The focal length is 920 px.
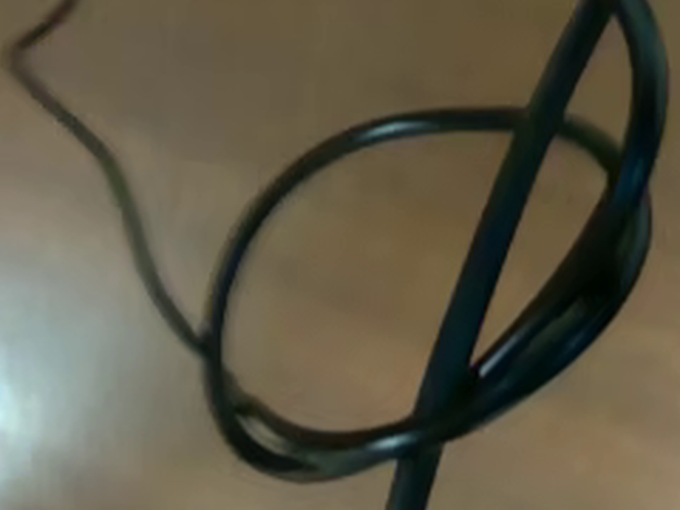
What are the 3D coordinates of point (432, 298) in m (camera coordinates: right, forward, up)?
(0.042, 0.410, -0.020)

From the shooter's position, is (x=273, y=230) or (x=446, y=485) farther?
(x=273, y=230)

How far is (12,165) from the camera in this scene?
486mm

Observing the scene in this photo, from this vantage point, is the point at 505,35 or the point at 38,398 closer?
the point at 505,35

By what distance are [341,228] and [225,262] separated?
6.1 cm

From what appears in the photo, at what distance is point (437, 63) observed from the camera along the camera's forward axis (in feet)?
1.339

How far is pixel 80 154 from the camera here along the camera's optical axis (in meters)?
0.471

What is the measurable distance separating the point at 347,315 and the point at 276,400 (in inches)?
2.17

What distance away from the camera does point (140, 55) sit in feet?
1.505

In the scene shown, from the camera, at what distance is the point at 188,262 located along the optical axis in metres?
0.452

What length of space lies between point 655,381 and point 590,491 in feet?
0.183

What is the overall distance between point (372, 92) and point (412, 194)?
49 millimetres

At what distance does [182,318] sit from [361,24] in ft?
0.532

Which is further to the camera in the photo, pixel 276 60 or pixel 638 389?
pixel 276 60

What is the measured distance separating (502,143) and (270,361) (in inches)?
5.81

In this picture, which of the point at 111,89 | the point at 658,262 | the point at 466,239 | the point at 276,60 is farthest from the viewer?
the point at 111,89

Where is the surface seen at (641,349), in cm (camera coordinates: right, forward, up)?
(12.7, 37.9, -4.0)

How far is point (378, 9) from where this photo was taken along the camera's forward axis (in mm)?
417

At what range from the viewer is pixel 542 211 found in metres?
0.392

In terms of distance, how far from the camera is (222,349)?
44.7cm

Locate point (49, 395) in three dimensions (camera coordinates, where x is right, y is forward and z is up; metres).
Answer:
(-0.151, 0.482, -0.074)

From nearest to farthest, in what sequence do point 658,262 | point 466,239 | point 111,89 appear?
point 658,262 < point 466,239 < point 111,89

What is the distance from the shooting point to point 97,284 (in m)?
0.470
